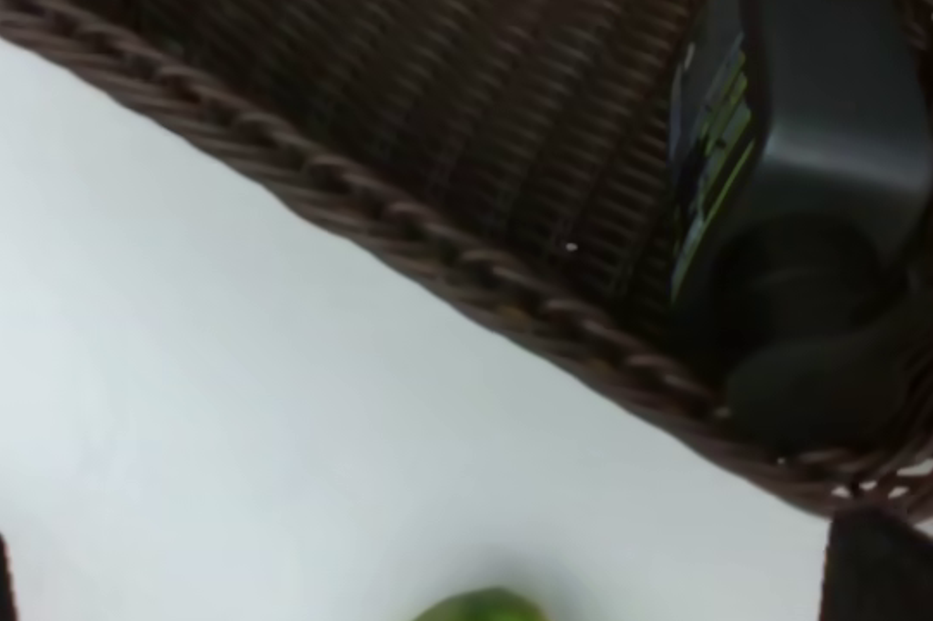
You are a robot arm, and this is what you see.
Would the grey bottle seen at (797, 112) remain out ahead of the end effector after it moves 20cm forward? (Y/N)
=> N
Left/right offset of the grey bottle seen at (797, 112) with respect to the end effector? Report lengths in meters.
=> Right 0.078m
